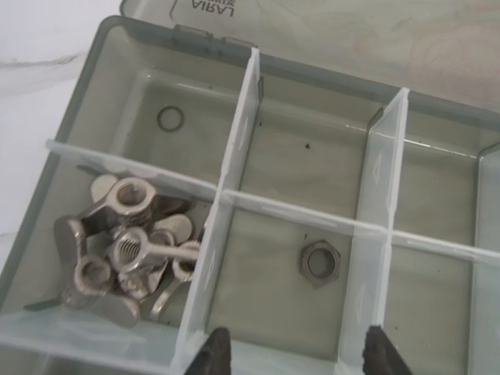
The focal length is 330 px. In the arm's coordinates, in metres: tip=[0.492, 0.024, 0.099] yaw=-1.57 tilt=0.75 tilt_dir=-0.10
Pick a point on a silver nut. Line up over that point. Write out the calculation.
Silver nut: at (318, 255)
Spot straight below the gripper: (280, 309)
Error right in the image: about 0.021 m
Error up in the image: about 0.026 m
Image right, in the arm's axes = (cos(yaw), sin(yaw)) = (cos(-1.57), sin(-1.57)) = (0.001, -1.000)
Image up, in the arm's axes = (-sin(yaw), cos(yaw)) = (1.000, 0.001)
Move = error right * image right + error up * image up = 0.021 * (0.001, -1.000) + 0.026 * (1.000, 0.001) = (0.026, -0.021) m
Goal = tip + move = (0.492, 0.024) + (0.026, -0.021) = (0.518, 0.003) m
Distance to move = sqrt(0.026^2 + (-0.021)^2) = 0.033 m
Lined up before the move (within 0.02 m)? 0.033 >= 0.02, so no
